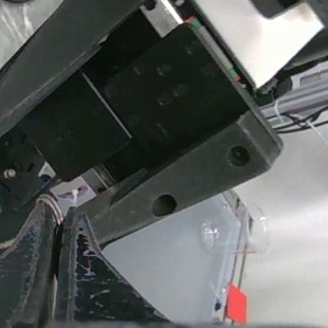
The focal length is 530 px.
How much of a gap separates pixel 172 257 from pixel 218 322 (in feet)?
0.53

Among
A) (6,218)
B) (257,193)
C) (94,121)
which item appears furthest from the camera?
(257,193)

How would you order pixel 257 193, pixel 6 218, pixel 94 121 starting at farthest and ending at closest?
pixel 257 193 > pixel 6 218 > pixel 94 121

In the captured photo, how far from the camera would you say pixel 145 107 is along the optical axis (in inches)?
8.23

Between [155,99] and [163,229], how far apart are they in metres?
0.64

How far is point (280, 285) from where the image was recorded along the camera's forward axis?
1.59 meters

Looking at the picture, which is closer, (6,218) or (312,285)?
(6,218)

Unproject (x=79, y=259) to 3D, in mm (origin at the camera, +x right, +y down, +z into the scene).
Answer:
(-17, 18, 102)

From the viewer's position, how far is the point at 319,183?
1244mm

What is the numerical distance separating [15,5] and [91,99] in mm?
516

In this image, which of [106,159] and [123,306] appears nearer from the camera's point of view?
[123,306]

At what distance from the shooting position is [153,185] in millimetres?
196

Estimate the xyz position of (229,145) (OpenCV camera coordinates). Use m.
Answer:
(0.022, -0.006, 0.191)

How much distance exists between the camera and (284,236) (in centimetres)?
141.0

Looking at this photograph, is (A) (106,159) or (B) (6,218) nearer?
(A) (106,159)

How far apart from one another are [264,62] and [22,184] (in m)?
0.44

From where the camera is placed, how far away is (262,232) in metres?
1.18

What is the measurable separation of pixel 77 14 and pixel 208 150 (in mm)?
67

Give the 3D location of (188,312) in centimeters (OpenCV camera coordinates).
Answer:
(3.5, 23.3, 84.3)

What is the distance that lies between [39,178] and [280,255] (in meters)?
1.00

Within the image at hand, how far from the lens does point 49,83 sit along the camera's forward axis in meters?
0.18

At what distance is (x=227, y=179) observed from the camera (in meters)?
0.20

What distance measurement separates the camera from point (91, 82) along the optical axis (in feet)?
0.69
